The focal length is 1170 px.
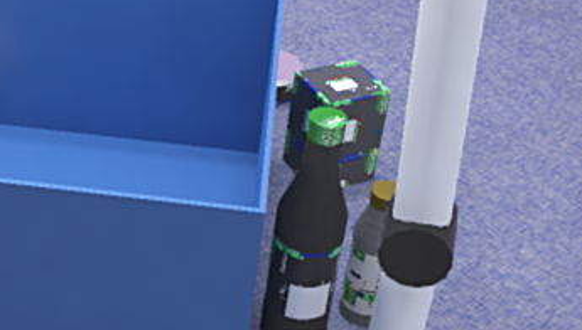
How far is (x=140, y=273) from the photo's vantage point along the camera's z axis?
0.885m

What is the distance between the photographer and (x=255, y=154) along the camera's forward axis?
1295mm

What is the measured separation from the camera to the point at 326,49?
151.0 centimetres

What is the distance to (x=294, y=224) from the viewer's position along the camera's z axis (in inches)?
38.30

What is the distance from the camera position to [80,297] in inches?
35.48

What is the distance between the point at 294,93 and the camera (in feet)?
4.080

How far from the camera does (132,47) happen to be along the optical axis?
1.226m

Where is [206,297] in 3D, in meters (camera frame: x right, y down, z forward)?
(-0.064, 0.101, 0.896)

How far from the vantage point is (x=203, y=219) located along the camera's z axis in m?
0.854

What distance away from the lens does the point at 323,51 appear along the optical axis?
150.6 centimetres

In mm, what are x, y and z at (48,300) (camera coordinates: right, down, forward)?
(-190, 106, 905)
